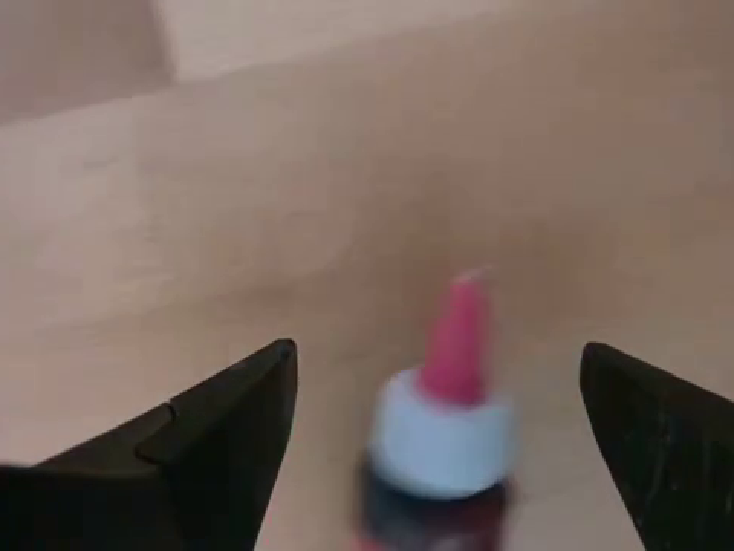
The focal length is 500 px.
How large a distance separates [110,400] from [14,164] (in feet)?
0.202

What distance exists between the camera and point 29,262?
4.90 inches

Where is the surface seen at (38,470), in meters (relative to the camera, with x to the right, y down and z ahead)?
(-0.026, 0.016, 0.041)

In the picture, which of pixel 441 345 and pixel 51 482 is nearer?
pixel 51 482

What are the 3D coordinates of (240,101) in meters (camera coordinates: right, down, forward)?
(-0.029, -0.040, 0.114)

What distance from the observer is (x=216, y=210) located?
120 millimetres

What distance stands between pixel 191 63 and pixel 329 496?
115 millimetres

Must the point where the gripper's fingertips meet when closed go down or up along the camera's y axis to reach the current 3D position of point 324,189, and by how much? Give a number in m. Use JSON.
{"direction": "up", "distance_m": 0.039}

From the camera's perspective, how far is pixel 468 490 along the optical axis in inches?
4.61

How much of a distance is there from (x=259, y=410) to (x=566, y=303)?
8.0 centimetres

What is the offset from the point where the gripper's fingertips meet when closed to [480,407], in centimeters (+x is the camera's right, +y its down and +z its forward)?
(1.0, 1.4, 1.0)

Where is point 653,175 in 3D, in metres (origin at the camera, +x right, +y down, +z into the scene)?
(0.069, -0.024, 0.114)

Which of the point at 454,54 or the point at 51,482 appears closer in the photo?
the point at 51,482

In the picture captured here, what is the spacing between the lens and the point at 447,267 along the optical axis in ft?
0.398

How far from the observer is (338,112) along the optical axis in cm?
11.4

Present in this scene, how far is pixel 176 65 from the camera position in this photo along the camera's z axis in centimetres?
11.3

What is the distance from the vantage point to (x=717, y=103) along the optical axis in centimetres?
11.0

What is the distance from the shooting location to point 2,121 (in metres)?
0.117

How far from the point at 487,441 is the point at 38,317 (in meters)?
0.115

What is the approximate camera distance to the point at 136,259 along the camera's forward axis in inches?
4.86

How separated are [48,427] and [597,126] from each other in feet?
0.520

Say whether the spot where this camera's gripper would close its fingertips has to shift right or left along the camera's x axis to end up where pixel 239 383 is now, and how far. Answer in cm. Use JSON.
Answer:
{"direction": "left", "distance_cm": 3.7}

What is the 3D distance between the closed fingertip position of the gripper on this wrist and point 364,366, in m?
0.027

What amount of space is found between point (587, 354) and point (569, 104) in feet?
0.188

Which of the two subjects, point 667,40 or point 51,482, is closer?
point 51,482
